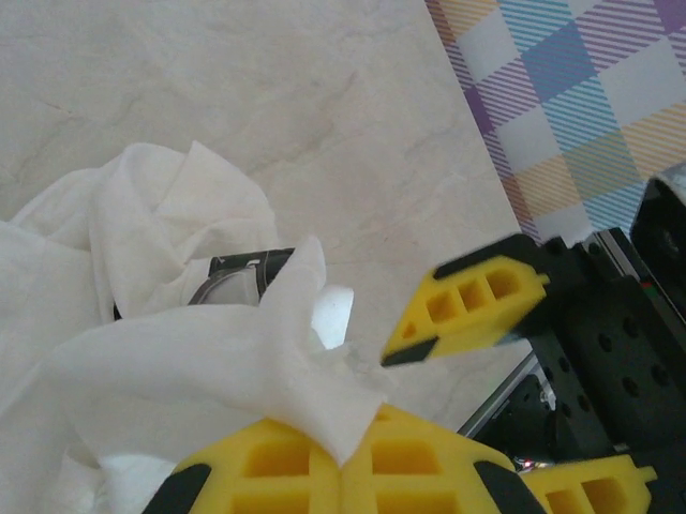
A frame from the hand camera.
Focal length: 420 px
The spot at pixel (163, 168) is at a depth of 13 inches.
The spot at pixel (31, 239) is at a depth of 11 inches.
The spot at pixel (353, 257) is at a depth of 18 inches.
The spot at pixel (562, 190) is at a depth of 28 inches.
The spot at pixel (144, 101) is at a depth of 14 inches.
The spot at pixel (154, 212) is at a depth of 12 inches.
